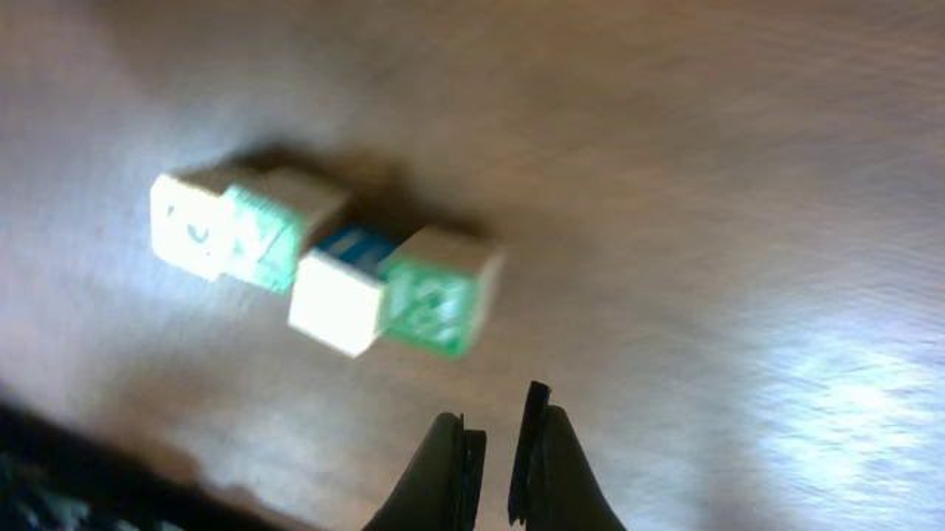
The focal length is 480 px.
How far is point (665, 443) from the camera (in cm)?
18.6
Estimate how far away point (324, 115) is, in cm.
17.4
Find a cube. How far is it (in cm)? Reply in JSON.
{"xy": [440, 267], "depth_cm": 15.4}
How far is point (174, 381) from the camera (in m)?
0.261
